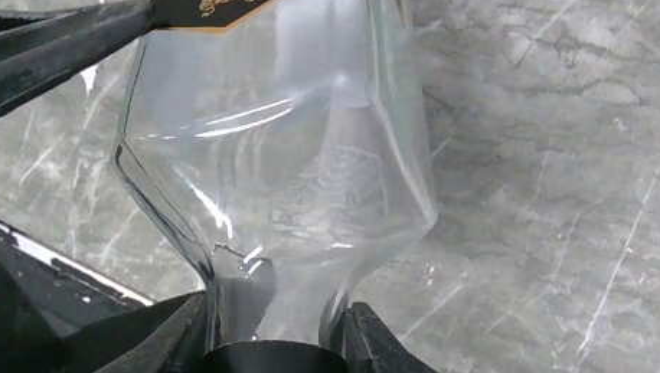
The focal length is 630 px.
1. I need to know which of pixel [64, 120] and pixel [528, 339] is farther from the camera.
pixel [64, 120]
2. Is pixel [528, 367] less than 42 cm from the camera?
yes
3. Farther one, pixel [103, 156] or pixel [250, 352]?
pixel [103, 156]
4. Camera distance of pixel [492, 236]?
28.7 cm
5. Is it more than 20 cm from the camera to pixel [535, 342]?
yes
